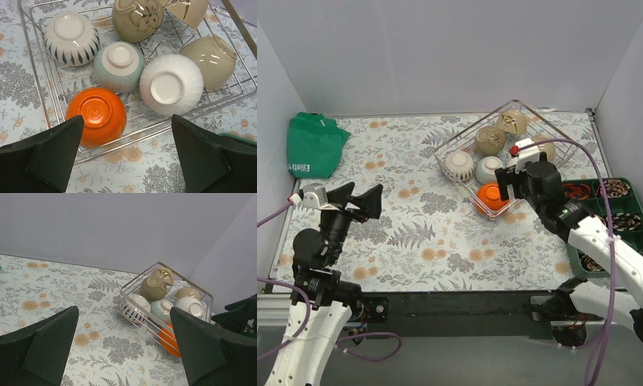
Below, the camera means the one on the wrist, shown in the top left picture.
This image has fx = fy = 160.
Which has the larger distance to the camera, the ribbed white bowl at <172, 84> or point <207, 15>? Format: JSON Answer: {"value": "point <207, 15>"}
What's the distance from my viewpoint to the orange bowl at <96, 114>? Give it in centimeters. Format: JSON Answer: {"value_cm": 25.5}
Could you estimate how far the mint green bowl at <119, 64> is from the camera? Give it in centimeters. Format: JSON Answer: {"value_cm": 28.2}
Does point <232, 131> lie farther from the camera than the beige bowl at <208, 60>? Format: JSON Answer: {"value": true}
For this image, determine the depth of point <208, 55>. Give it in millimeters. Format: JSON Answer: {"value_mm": 280}
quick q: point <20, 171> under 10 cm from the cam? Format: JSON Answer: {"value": true}
